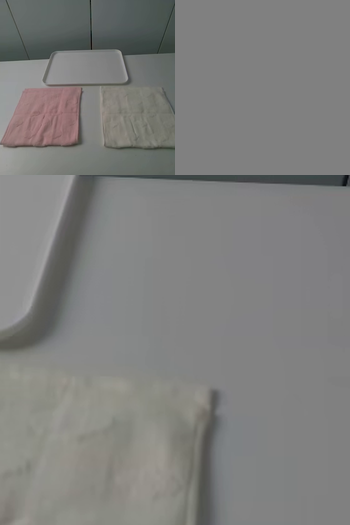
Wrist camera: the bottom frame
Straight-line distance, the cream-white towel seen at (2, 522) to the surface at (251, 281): 27.1 cm.
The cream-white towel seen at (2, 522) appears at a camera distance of 41.6 cm.
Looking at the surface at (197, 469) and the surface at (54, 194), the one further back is the surface at (54, 194).
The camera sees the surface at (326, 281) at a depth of 58.4 cm.
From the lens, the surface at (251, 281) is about 58.1 cm away.
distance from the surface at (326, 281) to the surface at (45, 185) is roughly 25.4 cm
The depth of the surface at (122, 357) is 51.7 cm.
